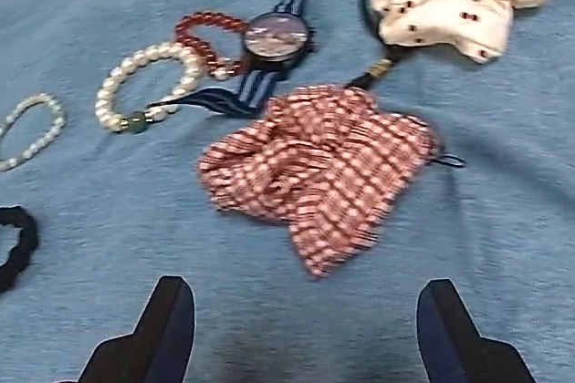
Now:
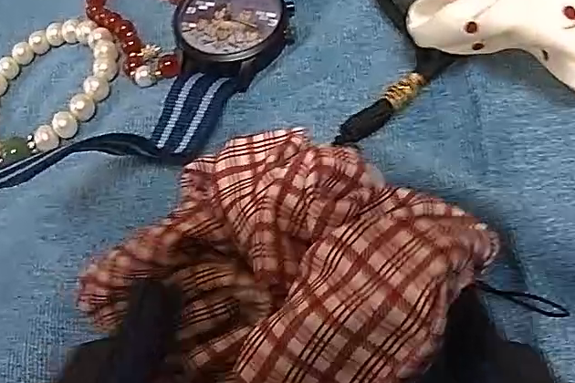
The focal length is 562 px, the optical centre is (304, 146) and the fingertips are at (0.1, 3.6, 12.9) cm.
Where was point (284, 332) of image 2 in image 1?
[332, 176]
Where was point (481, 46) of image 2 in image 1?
[420, 40]
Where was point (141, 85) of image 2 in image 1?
[219, 79]
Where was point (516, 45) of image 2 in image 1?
[441, 39]
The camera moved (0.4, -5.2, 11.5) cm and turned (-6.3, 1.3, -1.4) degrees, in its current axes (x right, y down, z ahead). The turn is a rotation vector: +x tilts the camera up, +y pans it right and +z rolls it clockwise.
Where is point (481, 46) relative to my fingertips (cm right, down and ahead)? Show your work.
Match in image 1: (420, 40)
Lens distortion: small
With the camera's turn undone = (420, 40) rotated by (6.3, -1.3, 1.4) degrees = (413, -22)
Shift in x = 413 − 481 = -68 px
Pixels from centre = 413 − 304 = 109 px
Depth = (focal length × move right − pixels from centre × move ahead) / shift = (562 × 0.4 − 109 × 11.5) / (-68) = (224.8 − 1253.5) / (-68) = -1028.7 / (-68) = 15.1 cm
Right of the camera ≈ 4.9 cm
Down from the camera ≈ -2.8 cm
Offset = (right, down, depth) − fingertips = (4.9, -2.8, 15.1) − (0.1, 3.6, 12.9) = (4.8, -6.4, 2.2) cm
Would the fingertips close on that exact spot? no
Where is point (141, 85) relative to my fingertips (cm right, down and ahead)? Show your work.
Match in image 1: (219, 79)
Lens distortion: small
With the camera's turn undone = (219, 79) rotated by (6.3, -1.3, 1.4) degrees = (207, 13)
Shift in y = 13 − 85 = -72 px
Pixels from centre = 13 − 146 = -133 px
Depth = (focal length × move down − pixels from centre × move ahead) / shift = (562 × (-5.2) − (-133) × 11.5) / (-72) = (-2922.4 − (-1529.5)) / (-72) = -1392.9 / (-72) = 19.3 cm
Right of the camera ≈ -5.8 cm
Down from the camera ≈ -2.2 cm
Offset = (right, down, depth) − fingertips = (-5.8, -2.2, 19.3) − (0.1, 3.6, 12.9) = (-5.9, -5.8, 6.4) cm
Would the fingertips close on that exact spot? no
